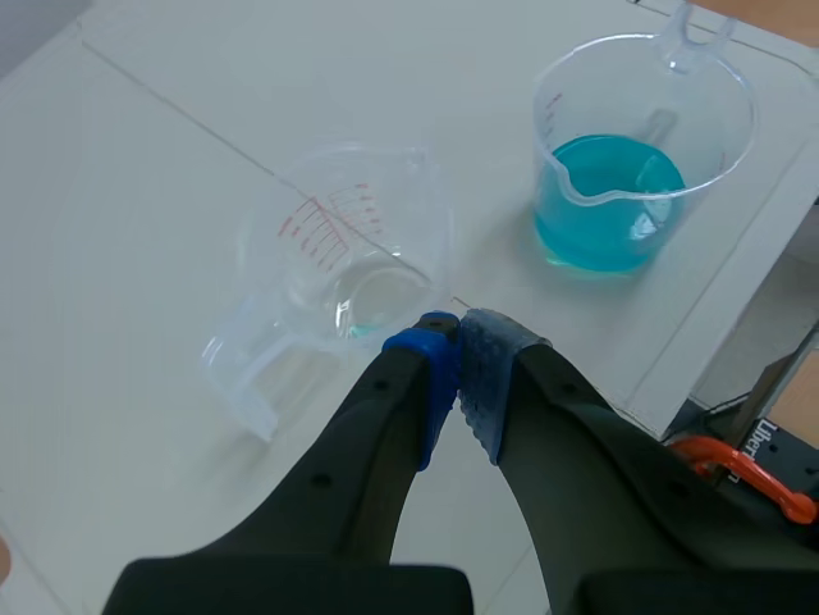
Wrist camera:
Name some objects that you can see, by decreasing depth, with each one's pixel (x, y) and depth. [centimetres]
1. red-orange clamp handle: [699, 450], 44.0 cm
2. clear plastic measuring cup: [632, 131], 27.8 cm
3. blue liquid: [618, 235], 24.5 cm

